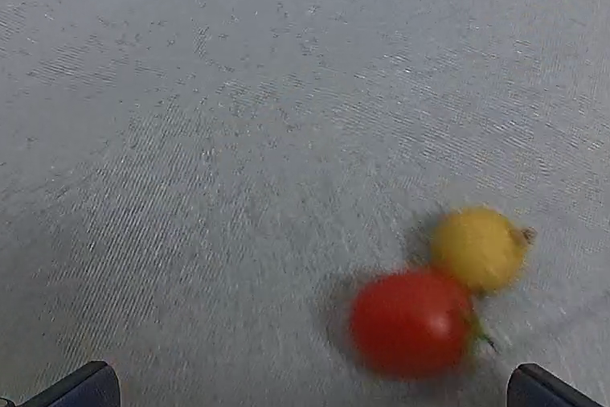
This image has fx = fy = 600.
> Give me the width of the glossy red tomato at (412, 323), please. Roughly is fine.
3cm
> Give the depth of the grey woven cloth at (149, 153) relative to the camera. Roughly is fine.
18cm
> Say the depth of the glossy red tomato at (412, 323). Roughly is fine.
15cm
